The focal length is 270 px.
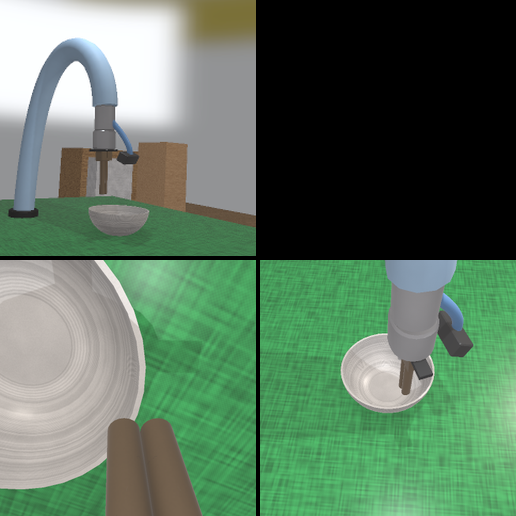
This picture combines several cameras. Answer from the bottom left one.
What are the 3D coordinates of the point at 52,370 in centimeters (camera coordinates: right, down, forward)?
(-5.5, -1.3, 19.2)

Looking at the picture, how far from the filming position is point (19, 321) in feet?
0.579

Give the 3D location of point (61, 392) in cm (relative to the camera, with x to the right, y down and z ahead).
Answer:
(-5.0, 0.4, 19.8)

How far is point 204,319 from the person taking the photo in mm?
181

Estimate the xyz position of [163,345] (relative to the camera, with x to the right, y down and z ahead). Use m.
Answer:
(0.024, -0.030, 0.189)

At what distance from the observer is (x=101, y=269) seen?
0.368 feet

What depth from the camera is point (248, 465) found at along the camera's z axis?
0.238 metres

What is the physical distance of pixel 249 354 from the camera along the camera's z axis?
193 mm

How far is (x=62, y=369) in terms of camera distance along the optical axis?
7.56 inches

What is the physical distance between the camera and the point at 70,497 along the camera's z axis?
0.255 m

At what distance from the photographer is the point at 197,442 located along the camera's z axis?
22.7 centimetres

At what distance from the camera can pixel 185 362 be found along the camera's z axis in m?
0.195
